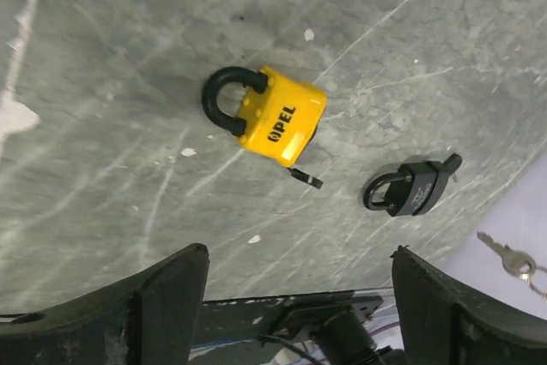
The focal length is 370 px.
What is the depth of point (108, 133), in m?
0.182
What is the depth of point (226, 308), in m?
0.346
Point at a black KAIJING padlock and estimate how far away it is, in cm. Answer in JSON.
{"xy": [417, 182], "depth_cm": 33.8}
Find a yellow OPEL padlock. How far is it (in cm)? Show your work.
Location: (273, 126)
Endpoints: (253, 151), (293, 81)
Size in the image = sqrt((293 - 253)^2 + (151 - 81)^2) = 81 px
Physical size: about 4.3 cm
Depth = focal length * physical size / size in the image = 370 * 4.3 / 81 = 19.6 cm
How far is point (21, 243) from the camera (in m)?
0.194
